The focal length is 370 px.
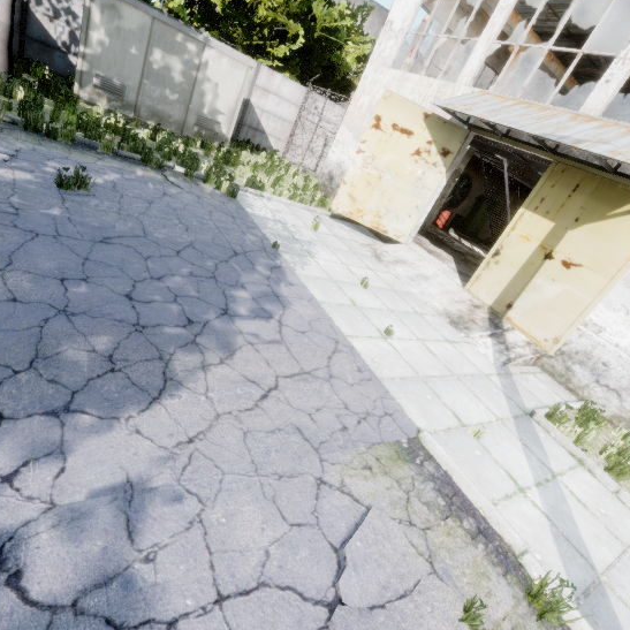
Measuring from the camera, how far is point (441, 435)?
16.7 ft

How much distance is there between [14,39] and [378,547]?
63.0ft

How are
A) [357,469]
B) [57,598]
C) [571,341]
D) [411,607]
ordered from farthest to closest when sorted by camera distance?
[571,341] → [357,469] → [411,607] → [57,598]

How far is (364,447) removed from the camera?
4.25 m

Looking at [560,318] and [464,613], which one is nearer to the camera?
[464,613]

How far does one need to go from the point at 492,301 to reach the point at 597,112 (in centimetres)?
493

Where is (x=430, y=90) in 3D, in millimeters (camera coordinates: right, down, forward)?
(3866, -7583, 12145)

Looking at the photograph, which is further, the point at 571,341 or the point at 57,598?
the point at 571,341

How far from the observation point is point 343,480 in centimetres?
374

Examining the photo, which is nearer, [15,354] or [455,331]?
[15,354]

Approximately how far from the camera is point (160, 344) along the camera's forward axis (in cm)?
418

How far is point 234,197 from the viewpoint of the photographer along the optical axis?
10.1m

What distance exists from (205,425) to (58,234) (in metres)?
3.72

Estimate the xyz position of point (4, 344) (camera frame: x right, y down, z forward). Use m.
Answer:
(-2.83, 0.27, 3.31)

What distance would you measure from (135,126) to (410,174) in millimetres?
9292

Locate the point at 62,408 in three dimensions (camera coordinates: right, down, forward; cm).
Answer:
(-211, 77, 307)

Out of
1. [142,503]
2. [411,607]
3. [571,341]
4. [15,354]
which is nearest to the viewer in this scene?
[142,503]

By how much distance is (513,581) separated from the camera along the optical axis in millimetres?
3648

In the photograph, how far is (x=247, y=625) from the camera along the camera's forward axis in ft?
8.04

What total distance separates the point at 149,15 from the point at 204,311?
12.0 metres

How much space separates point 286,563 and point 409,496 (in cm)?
161

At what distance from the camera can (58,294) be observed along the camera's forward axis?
13.5 ft

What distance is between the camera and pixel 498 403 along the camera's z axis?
21.6ft
